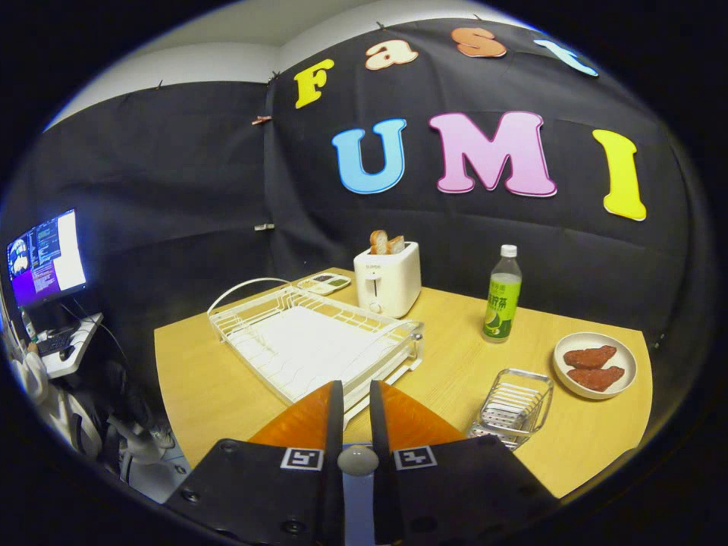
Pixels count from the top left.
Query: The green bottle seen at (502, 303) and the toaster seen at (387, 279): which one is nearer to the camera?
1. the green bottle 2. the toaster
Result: 1. the green bottle
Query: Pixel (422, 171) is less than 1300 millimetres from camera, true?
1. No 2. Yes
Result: 2. Yes
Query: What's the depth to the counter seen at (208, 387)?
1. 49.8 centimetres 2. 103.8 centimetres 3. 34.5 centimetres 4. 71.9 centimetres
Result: 3. 34.5 centimetres
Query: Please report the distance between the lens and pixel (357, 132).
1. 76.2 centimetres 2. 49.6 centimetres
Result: 1. 76.2 centimetres
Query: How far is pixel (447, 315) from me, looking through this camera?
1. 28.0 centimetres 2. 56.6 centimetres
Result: 2. 56.6 centimetres
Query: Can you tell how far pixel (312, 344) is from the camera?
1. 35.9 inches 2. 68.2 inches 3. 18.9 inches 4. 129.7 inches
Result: 3. 18.9 inches
